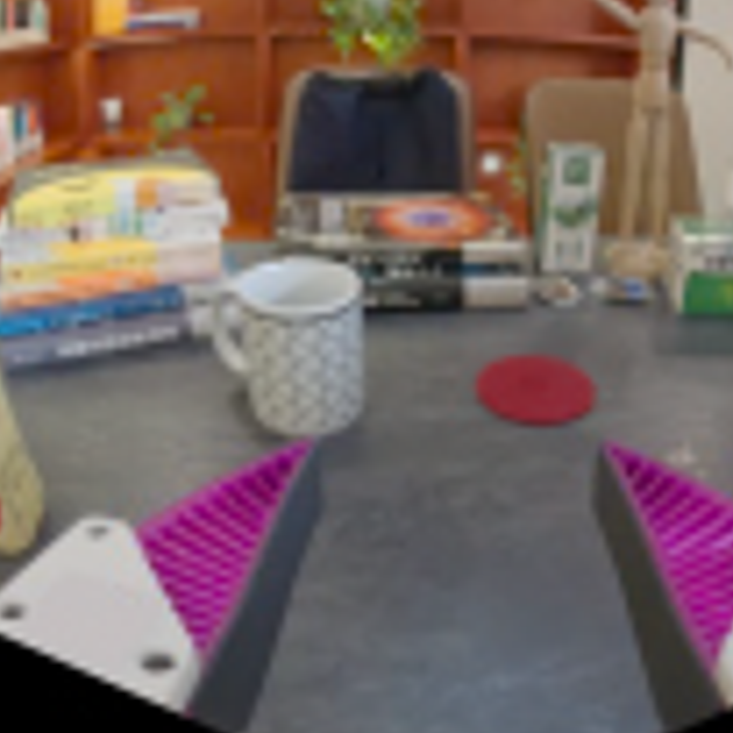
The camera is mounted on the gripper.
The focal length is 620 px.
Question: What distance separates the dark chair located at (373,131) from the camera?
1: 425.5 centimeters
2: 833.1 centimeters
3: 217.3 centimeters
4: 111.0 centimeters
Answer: 4

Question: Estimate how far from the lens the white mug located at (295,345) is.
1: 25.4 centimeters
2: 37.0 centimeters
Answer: 2

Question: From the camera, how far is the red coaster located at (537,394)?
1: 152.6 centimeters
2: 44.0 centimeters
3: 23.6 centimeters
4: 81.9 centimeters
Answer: 2

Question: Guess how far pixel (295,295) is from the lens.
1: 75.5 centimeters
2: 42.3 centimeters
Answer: 2

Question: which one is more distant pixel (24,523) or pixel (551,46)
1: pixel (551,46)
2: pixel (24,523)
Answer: 1

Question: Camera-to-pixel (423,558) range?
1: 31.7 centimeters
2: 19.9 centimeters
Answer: 1

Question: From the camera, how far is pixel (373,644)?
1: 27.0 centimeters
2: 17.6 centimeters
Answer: 1

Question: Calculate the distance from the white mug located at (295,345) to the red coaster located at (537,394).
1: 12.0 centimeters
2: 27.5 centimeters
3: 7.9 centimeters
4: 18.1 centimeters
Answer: 4

